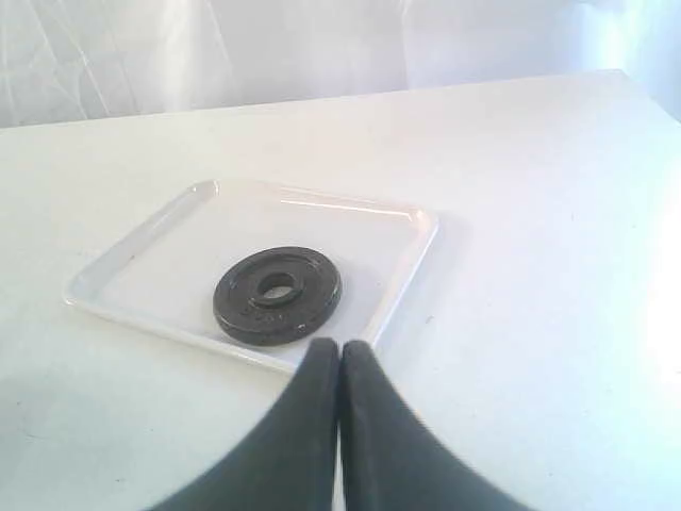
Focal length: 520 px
What's nearer the camera in this picture, the point at x=413, y=392 or the point at x=176, y=307?
The point at x=413, y=392.

the depth at the point at x=169, y=233? Use millimetres. A rough figure will do. Don't use digits.
Four hundred sixty-two millimetres.

What is the depth value of the point at x=115, y=488? Use millimetres. A rough figure will do. Don't use digits.
Two hundred sixty-seven millimetres.

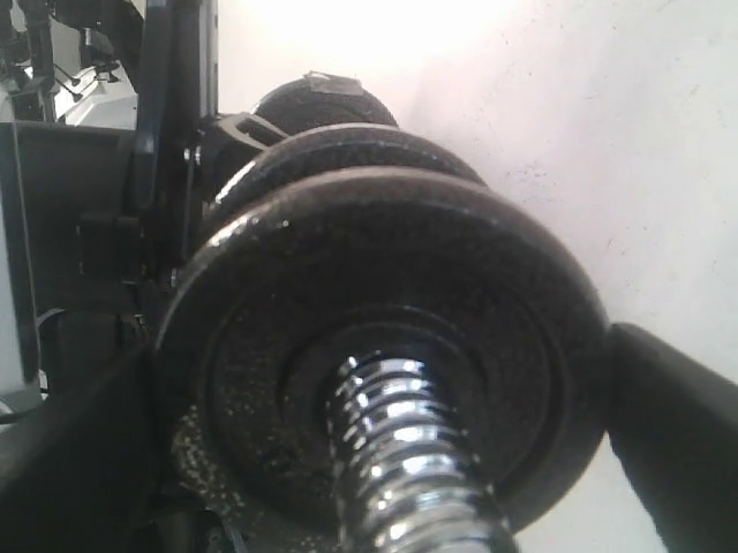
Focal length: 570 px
What's nearer the camera in this picture, the point at x=235, y=257 or the point at x=44, y=42?
The point at x=235, y=257.

the depth at the point at x=667, y=310? Use millimetres. A rough figure will do. Don't use digits.
One hundred sixty-nine millimetres.

What is the depth value of the point at x=641, y=342? Use millimetres. A rough figure will do. Don't use digits.
Ninety-five millimetres.

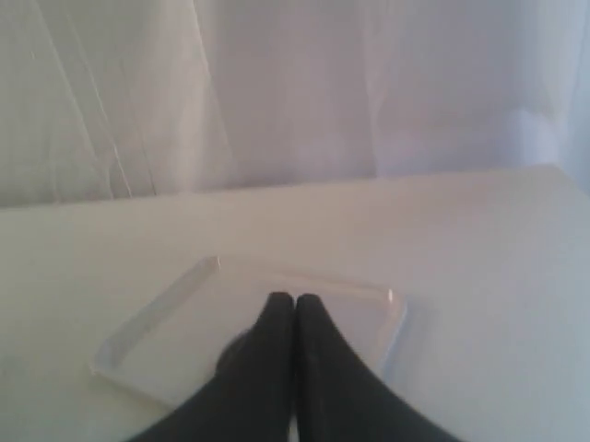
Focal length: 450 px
What's nearer the camera in this picture, the point at x=265, y=260 or the point at x=334, y=119?
The point at x=265, y=260.

the depth at the point at x=394, y=207? Use millimetres. A rough figure will do. Don't use digits.
Six hundred four millimetres.

What is the depth value of the point at x=511, y=152? Use millimetres. A rough figure will do. Don't use digits.
Six hundred eighty-eight millimetres.

